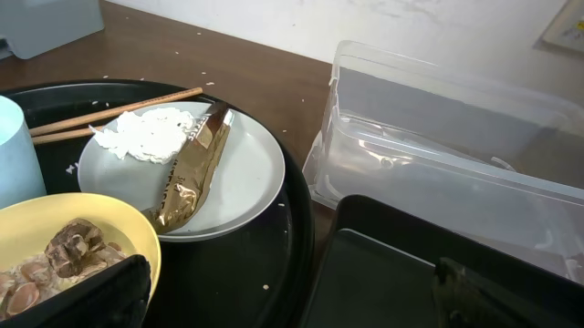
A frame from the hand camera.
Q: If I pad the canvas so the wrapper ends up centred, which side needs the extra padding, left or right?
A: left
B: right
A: A
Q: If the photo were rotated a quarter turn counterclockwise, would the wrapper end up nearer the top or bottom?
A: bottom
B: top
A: A
